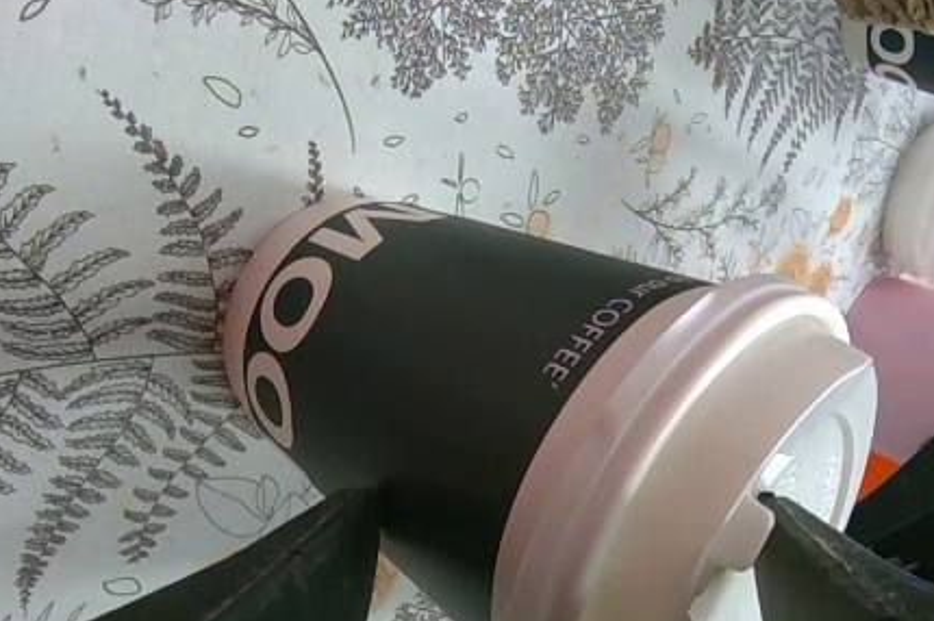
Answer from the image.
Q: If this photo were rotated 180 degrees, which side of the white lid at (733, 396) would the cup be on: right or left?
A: Right
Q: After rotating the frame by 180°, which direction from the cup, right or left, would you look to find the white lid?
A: Left
